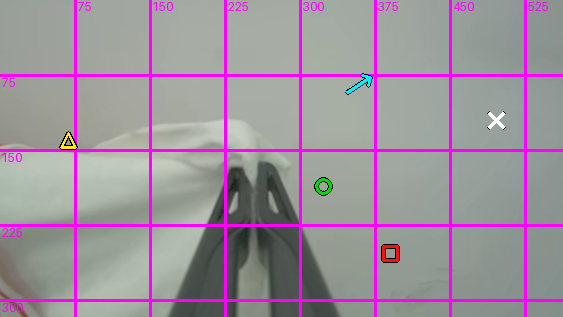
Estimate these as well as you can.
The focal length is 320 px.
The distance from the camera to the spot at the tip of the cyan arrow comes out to 31.7 centimeters.
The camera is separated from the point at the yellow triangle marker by 33.7 centimeters.
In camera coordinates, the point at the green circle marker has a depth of 34.9 centimeters.
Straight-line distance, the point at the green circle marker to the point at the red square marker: 11.3 centimeters.
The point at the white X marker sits 33.2 centimeters from the camera.
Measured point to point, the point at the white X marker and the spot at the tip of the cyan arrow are 13.5 centimeters apart.
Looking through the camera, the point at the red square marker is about 37.4 centimeters away.
